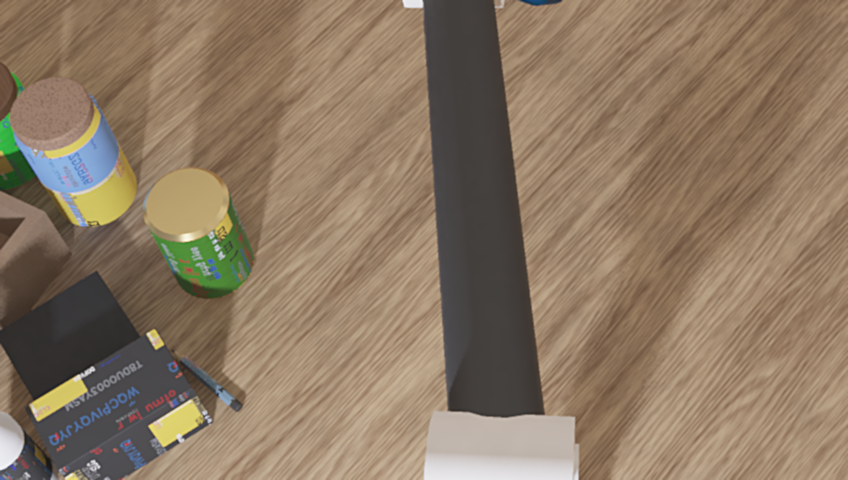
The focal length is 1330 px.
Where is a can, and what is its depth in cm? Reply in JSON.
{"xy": [199, 232], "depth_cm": 110.3}
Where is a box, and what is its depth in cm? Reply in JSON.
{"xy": [119, 413], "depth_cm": 106.6}
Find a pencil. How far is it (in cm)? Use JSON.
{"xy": [209, 382], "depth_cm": 114.3}
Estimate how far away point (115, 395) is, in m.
1.075
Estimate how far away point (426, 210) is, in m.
1.220
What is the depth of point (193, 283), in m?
1.167
